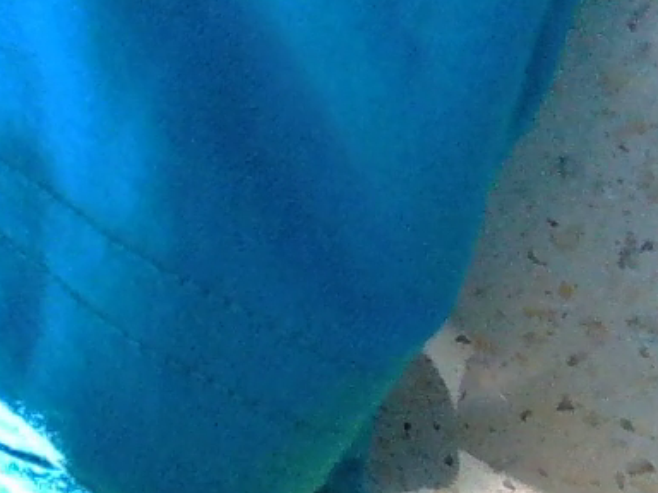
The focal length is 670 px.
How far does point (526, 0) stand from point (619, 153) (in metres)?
0.022

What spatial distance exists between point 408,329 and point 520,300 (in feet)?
0.071

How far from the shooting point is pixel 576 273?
0.086 m

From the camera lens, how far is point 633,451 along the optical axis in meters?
0.089

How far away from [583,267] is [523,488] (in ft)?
0.122

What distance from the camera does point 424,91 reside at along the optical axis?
0.071 metres

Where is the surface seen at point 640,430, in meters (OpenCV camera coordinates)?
(0.041, 0.024, 0.088)

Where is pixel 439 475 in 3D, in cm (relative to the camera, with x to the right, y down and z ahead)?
(1.8, 3.7, 10.7)

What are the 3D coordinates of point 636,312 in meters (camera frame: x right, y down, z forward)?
(0.038, 0.008, 0.084)

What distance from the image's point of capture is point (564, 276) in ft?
0.285

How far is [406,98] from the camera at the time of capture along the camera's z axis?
71mm

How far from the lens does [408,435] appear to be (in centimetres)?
10.8

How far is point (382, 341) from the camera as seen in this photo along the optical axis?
0.077m

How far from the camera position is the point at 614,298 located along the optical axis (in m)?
0.084

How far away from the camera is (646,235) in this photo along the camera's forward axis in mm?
80

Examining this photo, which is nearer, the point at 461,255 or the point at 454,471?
the point at 461,255

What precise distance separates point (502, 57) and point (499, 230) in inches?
1.06
